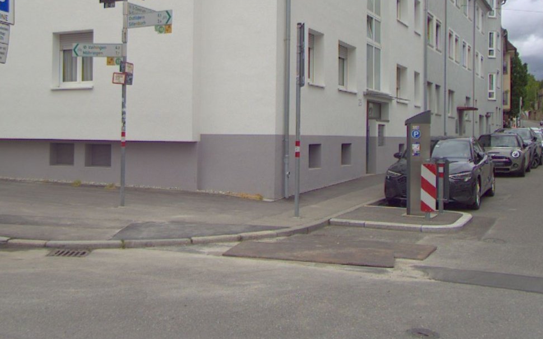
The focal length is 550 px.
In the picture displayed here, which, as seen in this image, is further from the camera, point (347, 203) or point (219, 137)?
point (219, 137)

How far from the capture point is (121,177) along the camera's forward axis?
13.1m

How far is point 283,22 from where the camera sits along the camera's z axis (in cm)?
1193

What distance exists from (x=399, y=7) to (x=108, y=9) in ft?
40.7

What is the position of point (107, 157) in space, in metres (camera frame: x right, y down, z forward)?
(-4.03, -0.26, 13.19)

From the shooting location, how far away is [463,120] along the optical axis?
3463 centimetres

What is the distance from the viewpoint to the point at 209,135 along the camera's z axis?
41.1 ft

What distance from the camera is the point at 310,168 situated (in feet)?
45.3

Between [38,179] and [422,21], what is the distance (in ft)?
62.3

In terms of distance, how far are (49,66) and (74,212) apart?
19.1ft

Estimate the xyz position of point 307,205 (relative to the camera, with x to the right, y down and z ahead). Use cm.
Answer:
(64, 64, 1073)

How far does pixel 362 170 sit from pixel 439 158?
7512mm

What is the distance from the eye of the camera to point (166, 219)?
8748 mm

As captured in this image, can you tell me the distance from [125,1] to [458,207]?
24.8ft

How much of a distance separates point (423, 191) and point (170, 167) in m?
5.78

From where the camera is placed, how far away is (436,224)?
916cm

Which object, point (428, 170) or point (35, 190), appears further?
point (35, 190)

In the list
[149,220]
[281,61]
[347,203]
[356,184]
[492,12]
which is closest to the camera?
[149,220]

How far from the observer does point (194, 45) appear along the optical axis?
1245 centimetres

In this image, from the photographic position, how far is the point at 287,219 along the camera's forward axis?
30.6 ft

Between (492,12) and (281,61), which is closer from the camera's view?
(281,61)

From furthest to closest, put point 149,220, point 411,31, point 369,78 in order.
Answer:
1. point 411,31
2. point 369,78
3. point 149,220

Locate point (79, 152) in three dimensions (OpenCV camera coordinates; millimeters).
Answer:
(-4841, -395, 13401)
